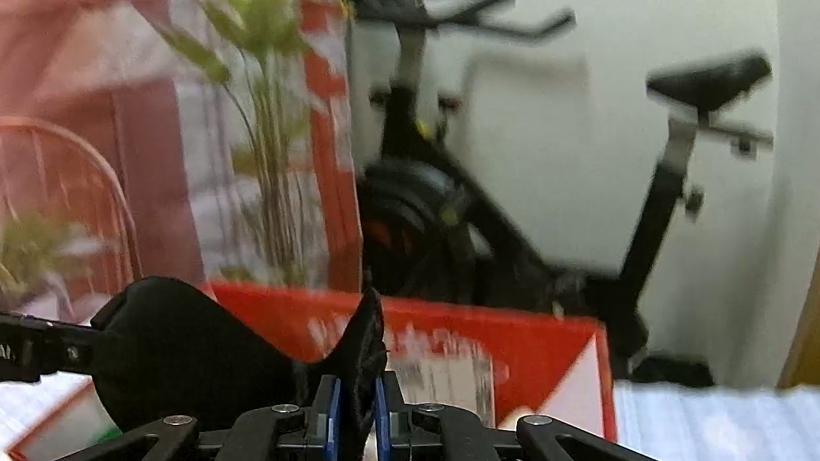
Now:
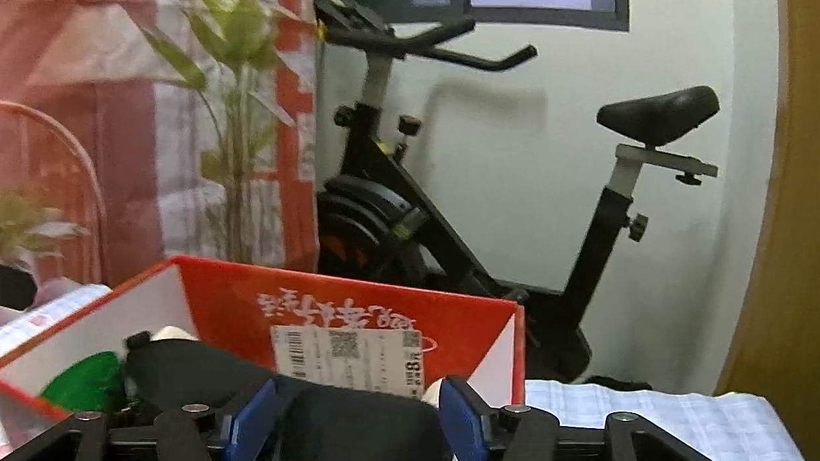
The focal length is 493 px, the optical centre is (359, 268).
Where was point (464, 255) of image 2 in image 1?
[513, 236]
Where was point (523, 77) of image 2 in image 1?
[562, 44]
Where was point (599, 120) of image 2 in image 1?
[649, 88]
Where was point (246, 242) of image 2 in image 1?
[286, 237]
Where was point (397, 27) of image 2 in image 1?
[427, 2]
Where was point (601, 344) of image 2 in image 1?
[657, 323]
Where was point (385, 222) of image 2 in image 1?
[431, 208]
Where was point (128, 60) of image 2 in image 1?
[144, 59]
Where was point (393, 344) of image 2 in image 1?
[461, 371]
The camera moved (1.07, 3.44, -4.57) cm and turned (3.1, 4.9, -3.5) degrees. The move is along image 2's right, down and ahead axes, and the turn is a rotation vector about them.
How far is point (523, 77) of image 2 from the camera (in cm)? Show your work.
In image 1: (562, 44)
Lens distortion: too large to triangulate
Depth ≈ 111.9 cm
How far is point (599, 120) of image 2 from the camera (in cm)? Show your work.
In image 1: (649, 88)
Lens distortion: too large to triangulate
Depth ≈ 80.7 cm
